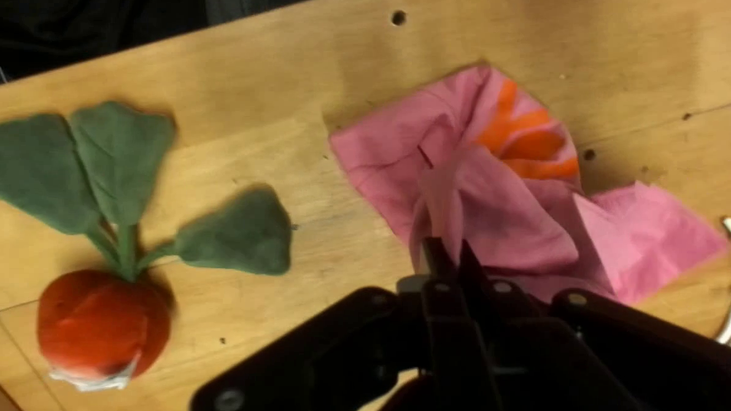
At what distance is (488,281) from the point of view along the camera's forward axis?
13.3cm

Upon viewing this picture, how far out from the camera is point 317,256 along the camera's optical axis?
34.5 cm

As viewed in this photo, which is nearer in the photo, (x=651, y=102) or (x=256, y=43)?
(x=256, y=43)

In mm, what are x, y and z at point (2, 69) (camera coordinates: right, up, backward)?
(-832, 312, -1032)

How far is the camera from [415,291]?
13.4 centimetres

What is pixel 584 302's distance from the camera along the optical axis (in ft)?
0.39

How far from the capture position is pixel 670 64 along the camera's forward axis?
1.066 feet

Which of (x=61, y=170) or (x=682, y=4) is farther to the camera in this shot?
(x=682, y=4)

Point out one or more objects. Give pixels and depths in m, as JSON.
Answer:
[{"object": "plush red vegetable", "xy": [102, 323], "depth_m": 0.268}]

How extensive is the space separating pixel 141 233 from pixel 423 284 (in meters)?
0.26

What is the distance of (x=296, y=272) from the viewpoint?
0.35 metres

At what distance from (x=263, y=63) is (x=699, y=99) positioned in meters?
0.32

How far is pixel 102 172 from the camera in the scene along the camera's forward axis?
286 mm

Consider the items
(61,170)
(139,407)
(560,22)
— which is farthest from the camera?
(139,407)

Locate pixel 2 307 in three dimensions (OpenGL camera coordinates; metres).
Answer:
(-0.266, -0.075, -0.329)

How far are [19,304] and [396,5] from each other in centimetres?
34.3

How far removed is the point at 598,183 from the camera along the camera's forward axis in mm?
352

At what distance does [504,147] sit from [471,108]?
0.114ft
